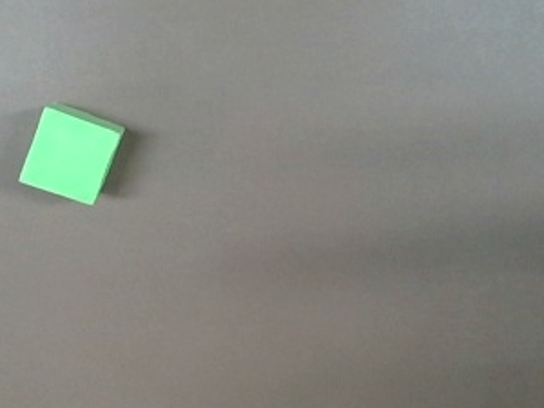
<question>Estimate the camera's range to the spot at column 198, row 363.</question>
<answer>Around 61.3 cm.</answer>
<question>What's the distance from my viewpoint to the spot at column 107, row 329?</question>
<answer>Around 59.6 cm.</answer>
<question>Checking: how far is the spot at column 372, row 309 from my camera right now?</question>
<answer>Around 62.6 cm.</answer>
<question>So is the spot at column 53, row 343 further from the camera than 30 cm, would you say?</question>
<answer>Yes.</answer>
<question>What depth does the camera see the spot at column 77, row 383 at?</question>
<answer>Around 60.0 cm.</answer>
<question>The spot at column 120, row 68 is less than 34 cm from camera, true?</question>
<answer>No.</answer>
